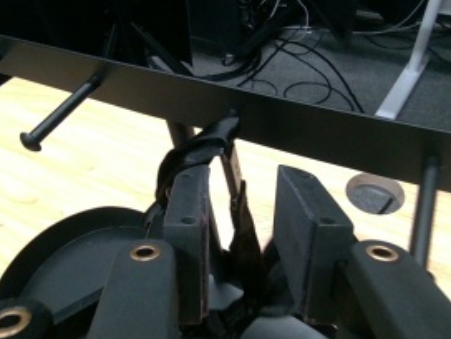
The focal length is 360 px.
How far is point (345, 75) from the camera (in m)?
1.465
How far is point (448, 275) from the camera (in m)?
0.265
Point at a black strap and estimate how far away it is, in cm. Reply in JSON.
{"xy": [242, 223], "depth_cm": 14.7}
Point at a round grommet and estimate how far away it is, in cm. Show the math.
Location: (373, 191)
Opposite edges: (347, 193), (403, 193)
Apparent size = 403 - 347 = 56 px
Actual size ≈ 4.8 cm
Distance from the camera = focal length × actual size / apparent size = 360 × 4.8 / 56 = 30.9 cm
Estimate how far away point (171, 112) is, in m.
0.149
